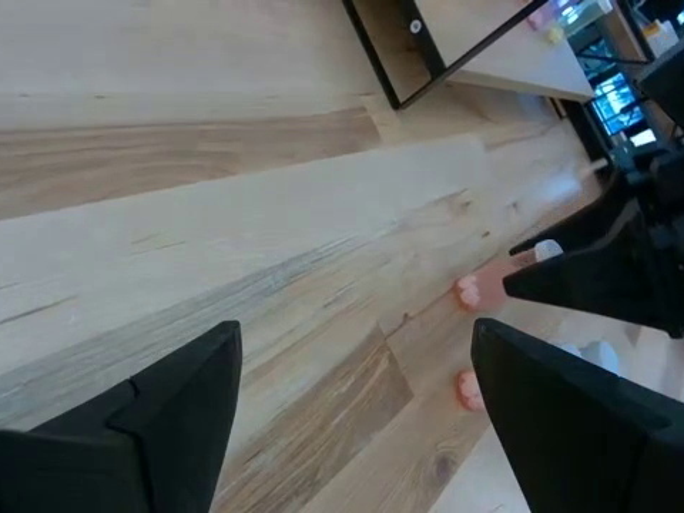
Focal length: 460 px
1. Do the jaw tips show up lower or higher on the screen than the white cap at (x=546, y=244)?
The jaw tips are lower in the photo.
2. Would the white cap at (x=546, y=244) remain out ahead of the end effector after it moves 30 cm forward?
No.
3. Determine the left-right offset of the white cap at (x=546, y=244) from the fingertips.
Roughly 12.4 cm right.
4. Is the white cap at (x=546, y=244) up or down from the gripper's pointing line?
Move down.
